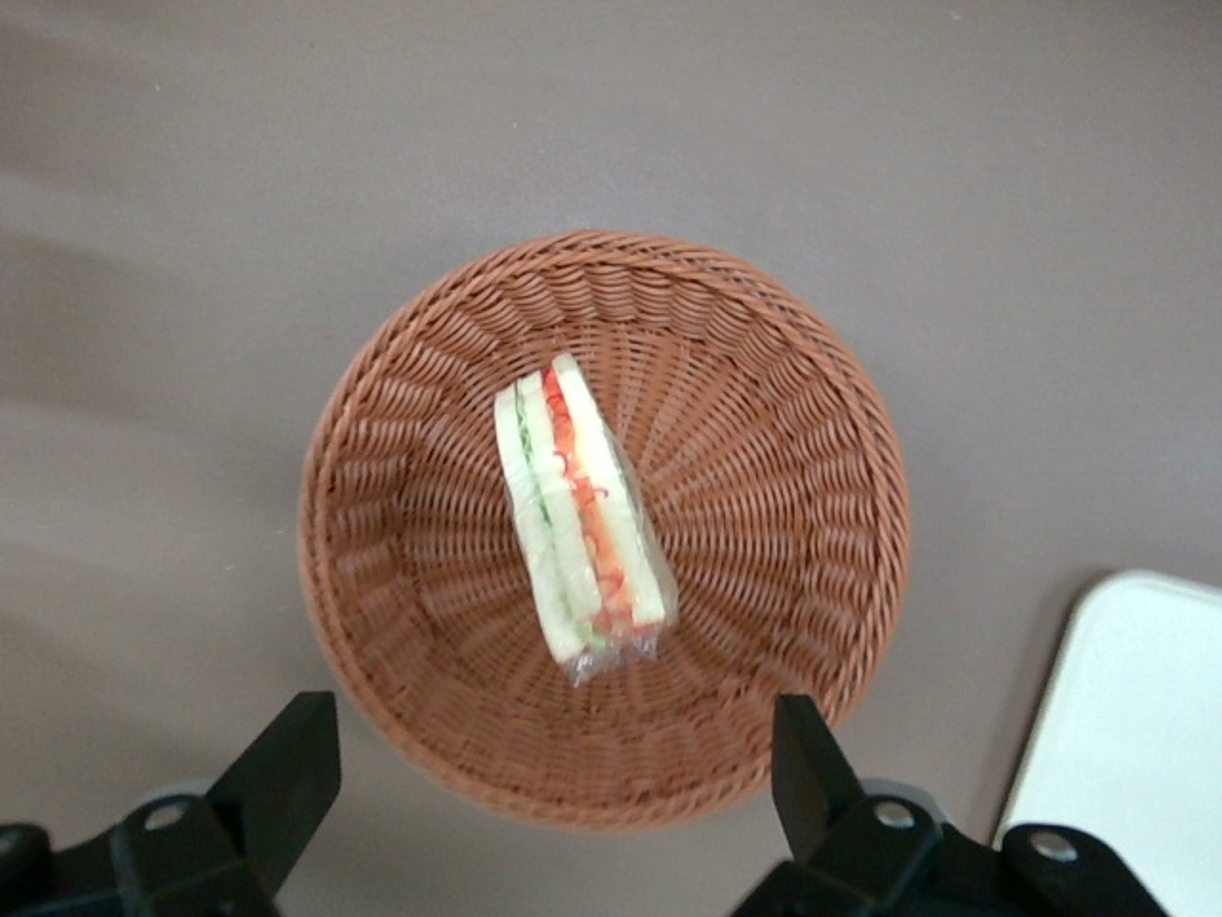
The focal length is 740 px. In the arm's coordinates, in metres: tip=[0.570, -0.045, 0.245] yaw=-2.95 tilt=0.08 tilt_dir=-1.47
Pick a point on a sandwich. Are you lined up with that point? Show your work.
Sandwich: at (579, 516)
Going straight down, the gripper lands at: (581, 576)
Gap right in the image: about -0.001 m
Gap up in the image: about 0.021 m
Image right, in the arm's axes = (cos(yaw), sin(yaw)) = (cos(-2.95), sin(-2.95)) = (-0.982, -0.190)
Image up, in the arm's axes = (-sin(yaw), cos(yaw)) = (0.190, -0.982)
Move = gap right * image right + gap up * image up = -0.001 * (-0.982, -0.190) + 0.021 * (0.190, -0.982) = (0.005, -0.020) m
Target = tip + move = (0.570, -0.045) + (0.005, -0.020) = (0.575, -0.065) m
Distance to move = sqrt(0.005^2 + (-0.020)^2) = 0.021 m
Lined up (within 0.02 m)? 0.021 >= 0.02, so no
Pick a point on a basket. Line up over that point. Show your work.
Basket: at (839, 574)
Going straight down, the gripper lands at: (581, 576)
Gap right in the image: about 0.128 m
Gap up in the image: about -0.022 m
Image right, in the arm's axes = (cos(yaw), sin(yaw)) = (cos(-2.95), sin(-2.95)) = (-0.982, -0.190)
Image up, in the arm's axes = (-sin(yaw), cos(yaw)) = (0.190, -0.982)
Move = gap right * image right + gap up * image up = 0.128 * (-0.982, -0.190) + (-0.022) * (0.190, -0.982) = (-0.130, -0.003) m
Target = tip + move = (0.570, -0.045) + (-0.130, -0.003) = (0.440, -0.048) m
Distance to move = sqrt((-0.130)^2 + (-0.003)^2) = 0.130 m
Lined up before moving (within 0.02 m)? 0.130 >= 0.02, so no
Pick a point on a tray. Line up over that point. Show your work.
Tray: at (1137, 746)
Going straight down, the gripper lands at: (581, 576)
Gap right in the image: about 0.312 m
Gap up in the image: about -0.134 m
Image right, in the arm's axes = (cos(yaw), sin(yaw)) = (cos(-2.95), sin(-2.95)) = (-0.982, -0.190)
Image up, in the arm's axes = (-sin(yaw), cos(yaw)) = (0.190, -0.982)
Move = gap right * image right + gap up * image up = 0.312 * (-0.982, -0.190) + (-0.134) * (0.190, -0.982) = (-0.332, 0.072) m
Target = tip + move = (0.570, -0.045) + (-0.332, 0.072) = (0.238, 0.027) m
Distance to move = sqrt((-0.332)^2 + 0.072^2) = 0.340 m
Lined up before moving (within 0.02 m)? 0.340 >= 0.02, so no
